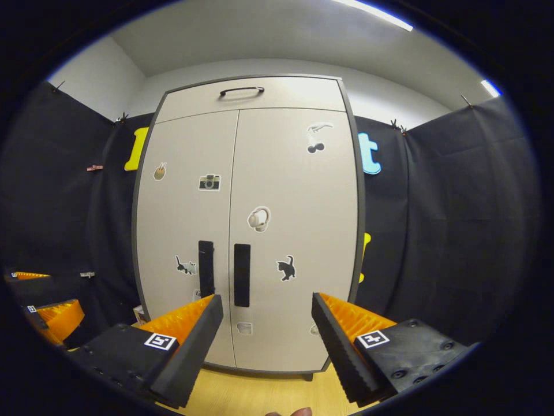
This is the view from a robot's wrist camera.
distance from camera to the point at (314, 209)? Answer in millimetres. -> 349 mm
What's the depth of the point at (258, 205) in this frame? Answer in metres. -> 0.357 m
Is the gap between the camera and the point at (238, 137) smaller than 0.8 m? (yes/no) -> Yes
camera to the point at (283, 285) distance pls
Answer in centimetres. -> 33.8 cm
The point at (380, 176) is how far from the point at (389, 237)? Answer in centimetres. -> 35.6 cm
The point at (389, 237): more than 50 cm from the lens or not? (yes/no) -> Yes
